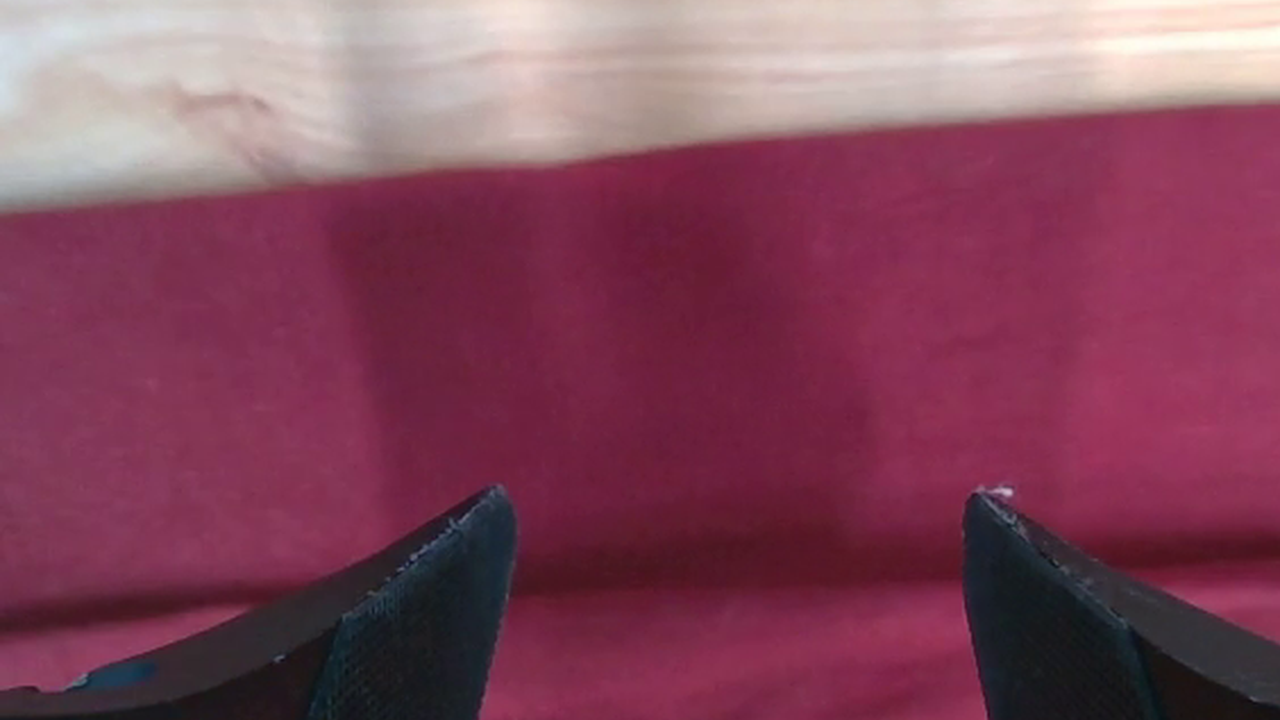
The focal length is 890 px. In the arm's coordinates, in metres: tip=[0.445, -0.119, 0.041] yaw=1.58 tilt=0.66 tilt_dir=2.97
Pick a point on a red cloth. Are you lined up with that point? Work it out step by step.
Red cloth: at (738, 371)
Where the gripper would land if lowered straight down: (716, 473)
Error right in the image ≈ 0.004 m
Error up in the image ≈ 0.021 m
Image right, in the arm's axes = (cos(yaw), sin(yaw)) = (cos(1.58), sin(1.58)) = (-0.009, 1.000)
Image up, in the arm's axes = (-sin(yaw), cos(yaw)) = (-1.000, -0.009)
Move = error right × image right + error up × image up = 0.004 × (-0.009, 1.000) + 0.021 × (-1.000, -0.009) = (-0.021, 0.004) m
Goal = tip + move = (0.445, -0.119) + (-0.021, 0.004) = (0.424, -0.115) m
Distance to move = √((-0.021)² + 0.004²) = 0.021 m
Lined up (within 0.02 m)? 0.021 ≥ 0.02, so no
